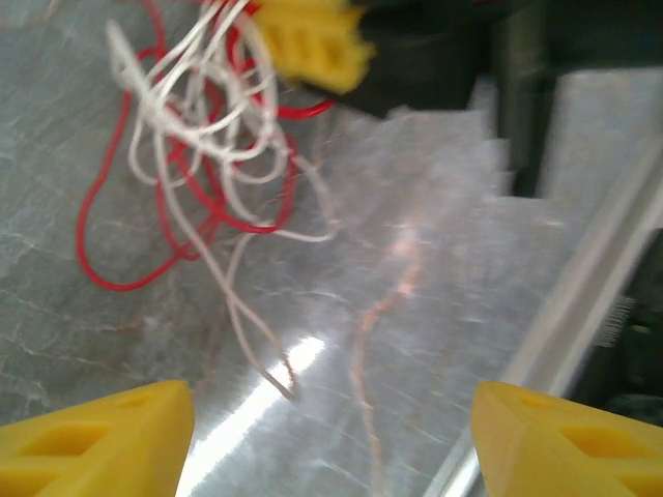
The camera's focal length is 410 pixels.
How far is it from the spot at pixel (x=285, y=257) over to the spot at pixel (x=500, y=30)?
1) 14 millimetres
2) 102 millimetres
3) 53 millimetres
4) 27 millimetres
2

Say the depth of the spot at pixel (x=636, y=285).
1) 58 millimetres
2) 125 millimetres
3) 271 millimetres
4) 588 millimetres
3

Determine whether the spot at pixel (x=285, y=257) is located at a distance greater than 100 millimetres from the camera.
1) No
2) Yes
2

